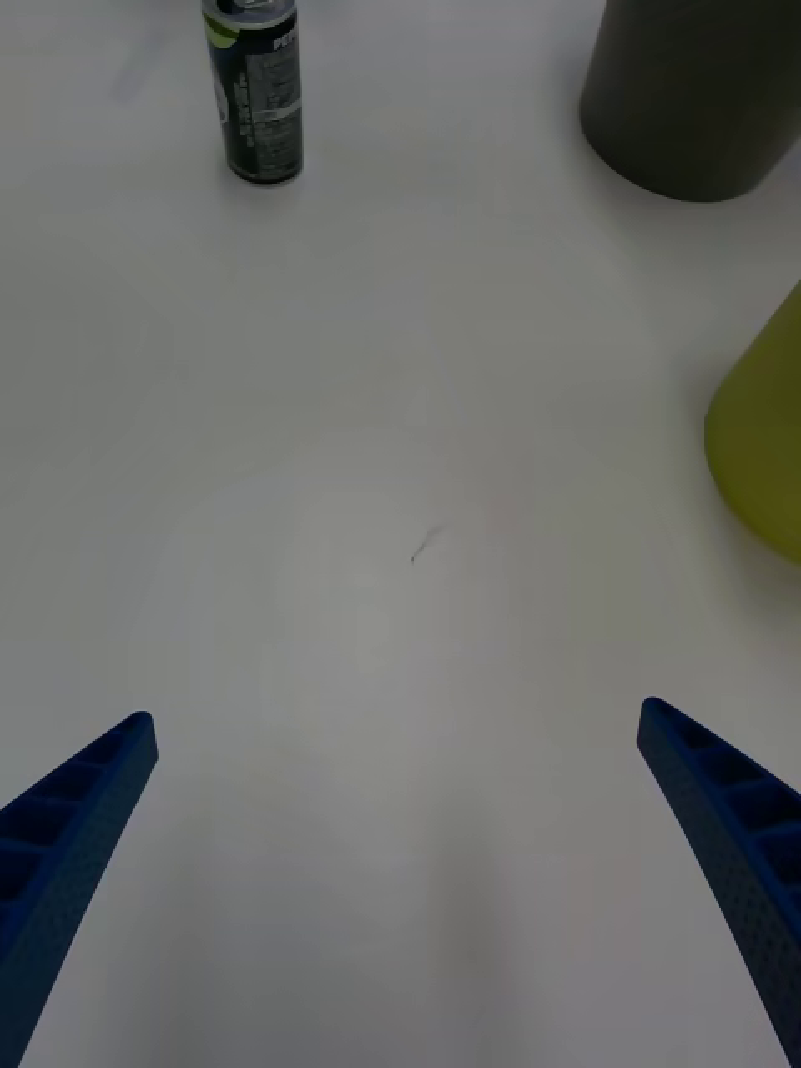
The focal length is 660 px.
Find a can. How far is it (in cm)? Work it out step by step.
Location: (256, 85)
Endpoints: (216, 93), (301, 89)
Size in the image = √((301 - 216)² + (93 - 89)²) = 85 px
Physical size ≈ 4.9 cm
Depth = focal length · physical size / size in the image = 660 · 4.9 / 85 = 38.0 cm
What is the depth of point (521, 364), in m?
0.400
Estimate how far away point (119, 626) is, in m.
0.310
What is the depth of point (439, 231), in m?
0.433
